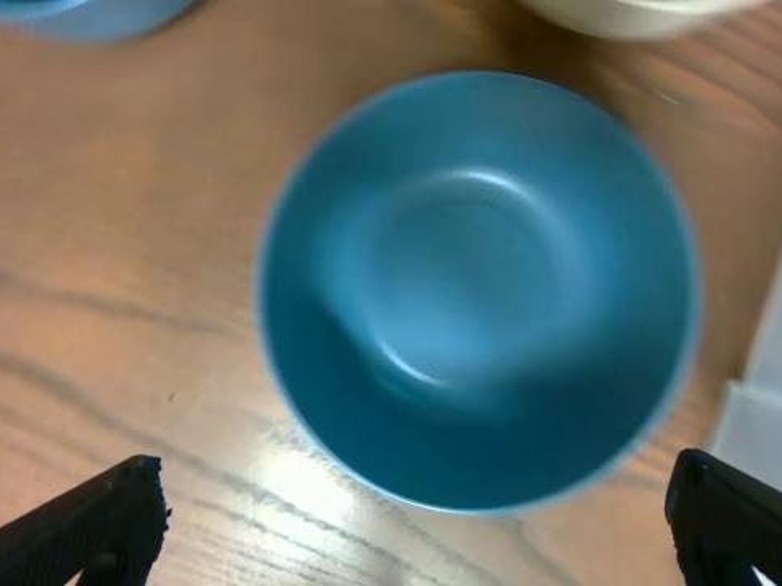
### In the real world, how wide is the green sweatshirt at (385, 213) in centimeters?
no green sweatshirt in this image

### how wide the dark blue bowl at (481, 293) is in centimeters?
about 16.6 centimetres

